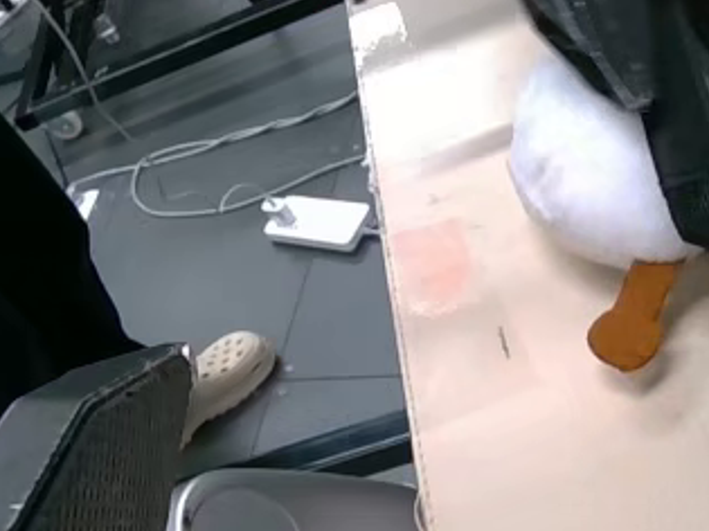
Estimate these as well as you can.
I need to know which is nearer the camera, the spot at (431, 424) or the spot at (64, 491).
Answer:
spot at (64, 491)
So is the spot at (451, 16) further from the camera than 700 mm, would you say? True or false?
Answer:
False.
Can you tell how far the spot at (262, 356) is from the camera in millimeters? A rough figure will do.
Answer:
1321
Say the depth of the spot at (424, 316). Measure in millimeters. A rough figure will do.
Answer:
267
Estimate the distance that separates the spot at (431, 424) and the spot at (620, 446). Measure in millimeters. A rough figure will do.
Answer:
52
How far away does the spot at (442, 28) sit from the point where this was shot in millimeters? A rough figure will do.
Answer:
368
I'm wondering how far the spot at (64, 491) is from the spot at (424, 316). Measure in millimeters. A rough figure will do.
Answer:
202
Looking at this photo, what's the depth of the spot at (620, 446) in millimeters? A rough figure will do.
Answer:
214
